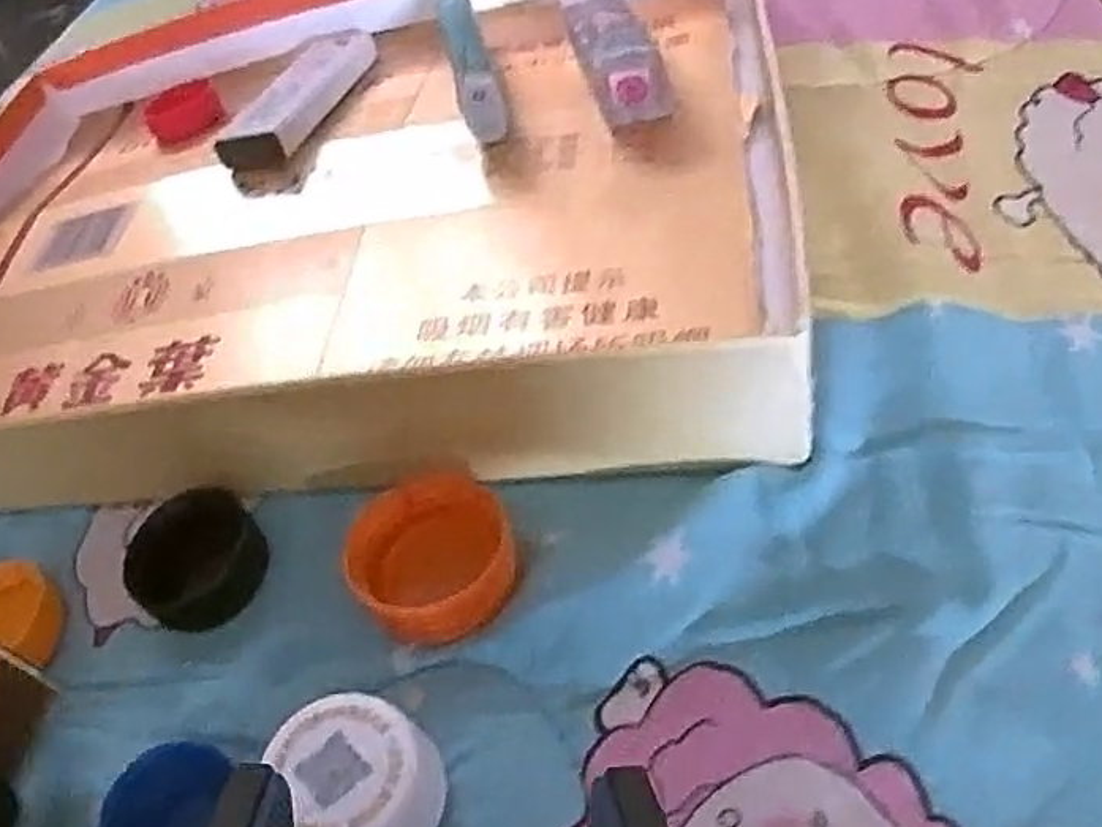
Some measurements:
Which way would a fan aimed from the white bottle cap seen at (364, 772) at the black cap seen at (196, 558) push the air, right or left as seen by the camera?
Left.
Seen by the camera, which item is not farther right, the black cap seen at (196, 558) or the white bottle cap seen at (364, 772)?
The black cap.
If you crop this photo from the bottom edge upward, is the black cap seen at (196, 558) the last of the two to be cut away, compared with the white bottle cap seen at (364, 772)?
Yes.
